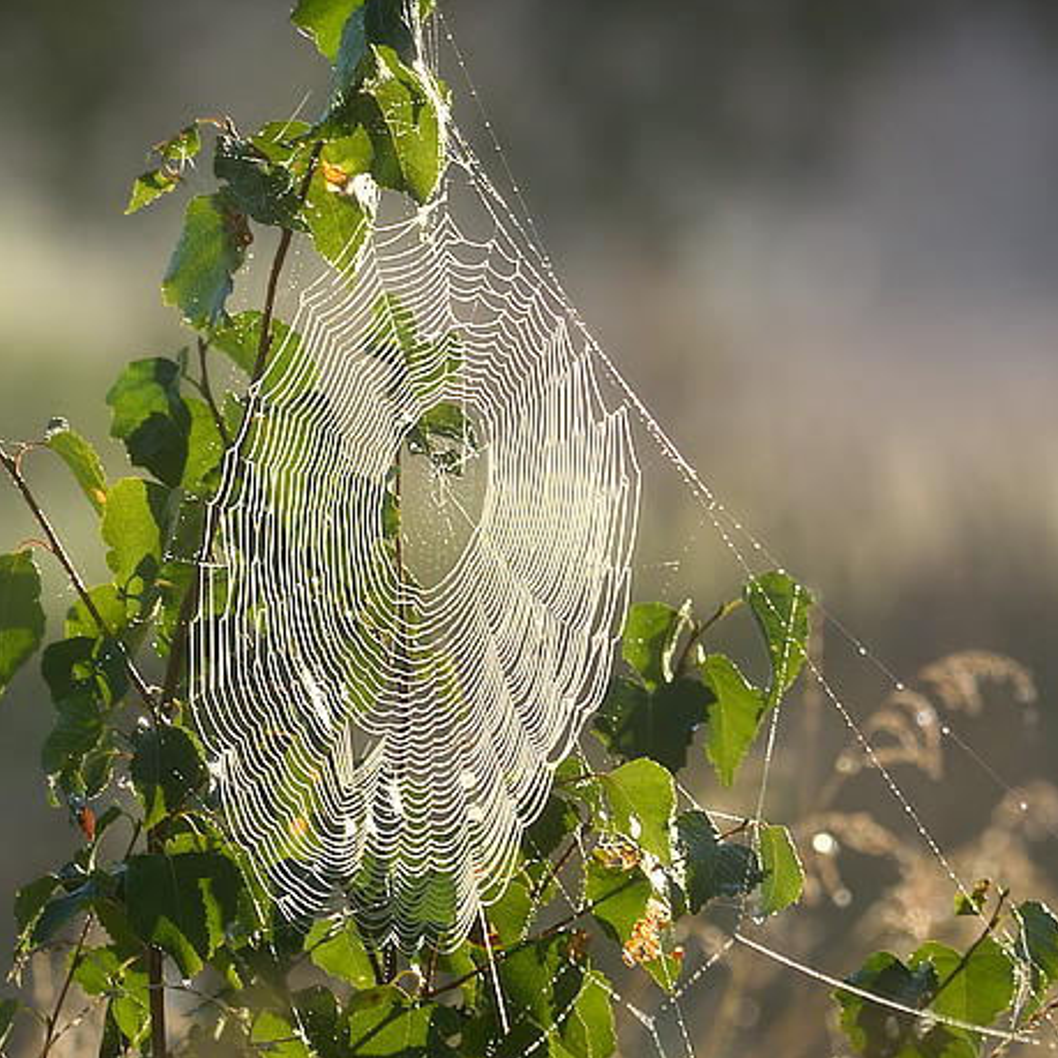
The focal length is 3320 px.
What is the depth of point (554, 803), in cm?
91.1
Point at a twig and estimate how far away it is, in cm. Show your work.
Pixel: (203, 542)
Edge pixels: (167, 708), (286, 227)
Apparent size = √((286 - 167)² + (708 - 227)²) = 496 px
True size ≈ 13.3 cm
Depth = focal length · true size / apparent size = 3320 · 13.3 / 496 = 89.0 cm
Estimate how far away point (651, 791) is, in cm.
88.1
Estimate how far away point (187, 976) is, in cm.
86.7
